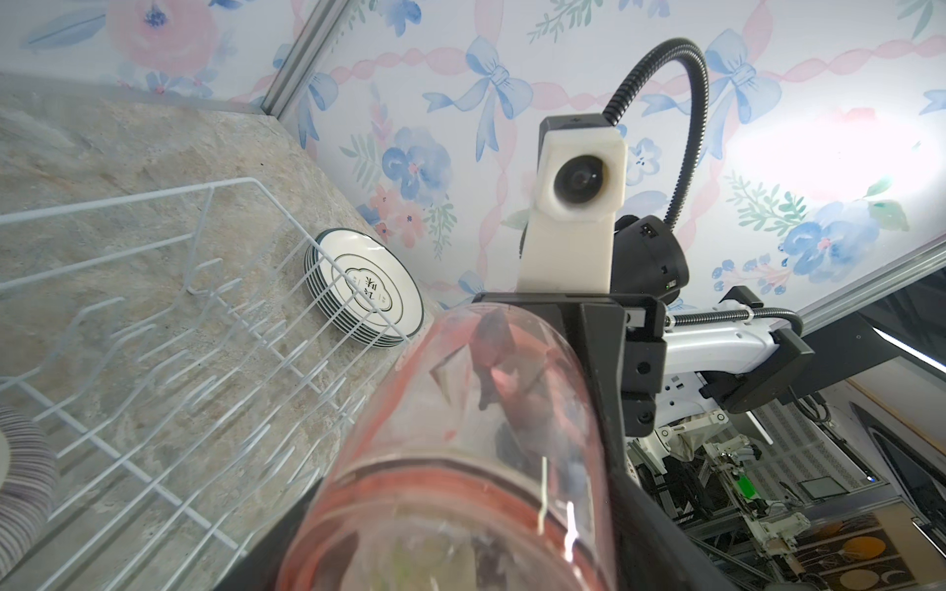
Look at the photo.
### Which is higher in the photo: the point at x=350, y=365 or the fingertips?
The point at x=350, y=365 is higher in the photo.

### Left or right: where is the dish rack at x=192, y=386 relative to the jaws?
For the dish rack at x=192, y=386, it's left.

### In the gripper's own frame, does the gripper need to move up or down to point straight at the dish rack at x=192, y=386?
Shift down.

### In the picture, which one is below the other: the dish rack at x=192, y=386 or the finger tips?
In the picture, the finger tips are below the dish rack at x=192, y=386.

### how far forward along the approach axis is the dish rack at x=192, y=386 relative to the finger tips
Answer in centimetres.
18.2 cm.

